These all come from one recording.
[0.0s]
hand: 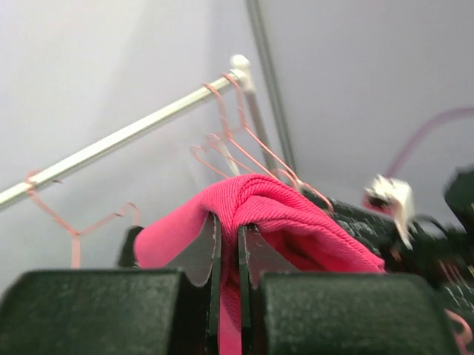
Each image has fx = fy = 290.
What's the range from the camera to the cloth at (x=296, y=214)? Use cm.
12.8 centimetres.
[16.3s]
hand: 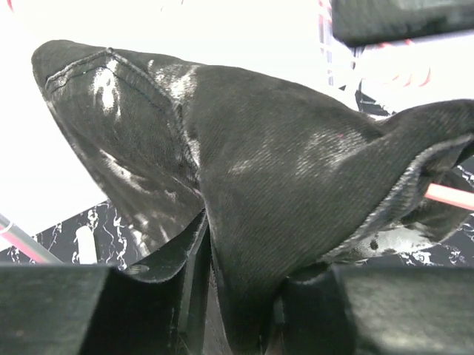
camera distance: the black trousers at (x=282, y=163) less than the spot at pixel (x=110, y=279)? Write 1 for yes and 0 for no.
0
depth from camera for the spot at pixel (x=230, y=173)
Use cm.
9.7 centimetres.
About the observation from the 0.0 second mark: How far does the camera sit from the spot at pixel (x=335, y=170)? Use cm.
94.8 centimetres.
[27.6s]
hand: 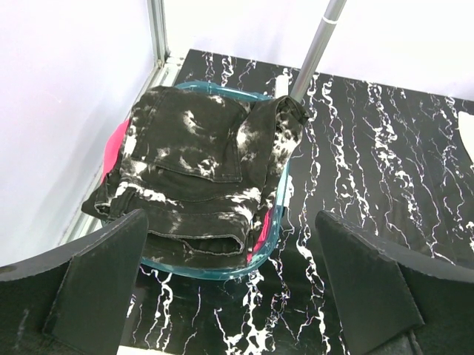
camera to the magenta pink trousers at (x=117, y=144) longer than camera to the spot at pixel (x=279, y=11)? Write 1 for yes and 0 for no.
0
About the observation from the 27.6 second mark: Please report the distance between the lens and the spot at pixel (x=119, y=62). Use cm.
57.8 centimetres.
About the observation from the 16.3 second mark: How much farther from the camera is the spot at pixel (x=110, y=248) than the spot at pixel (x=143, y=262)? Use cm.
59.1 centimetres.
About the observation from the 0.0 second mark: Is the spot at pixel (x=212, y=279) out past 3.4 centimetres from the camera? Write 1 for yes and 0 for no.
1
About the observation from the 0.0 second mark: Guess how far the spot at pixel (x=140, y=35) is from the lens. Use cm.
65.1 centimetres.
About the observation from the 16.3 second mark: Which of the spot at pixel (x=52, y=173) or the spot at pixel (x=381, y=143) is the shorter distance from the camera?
The spot at pixel (x=381, y=143).
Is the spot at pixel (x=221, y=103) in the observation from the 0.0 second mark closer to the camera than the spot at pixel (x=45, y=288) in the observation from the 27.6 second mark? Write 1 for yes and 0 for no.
0
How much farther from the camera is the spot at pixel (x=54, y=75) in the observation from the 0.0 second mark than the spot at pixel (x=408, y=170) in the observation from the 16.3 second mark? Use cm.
49.6 centimetres.
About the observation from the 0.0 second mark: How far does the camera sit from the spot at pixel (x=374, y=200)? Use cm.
32.6 centimetres.
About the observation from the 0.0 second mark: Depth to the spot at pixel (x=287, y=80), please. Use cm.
89.9 centimetres.
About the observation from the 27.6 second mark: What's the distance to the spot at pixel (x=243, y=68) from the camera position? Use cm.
75.8 centimetres.
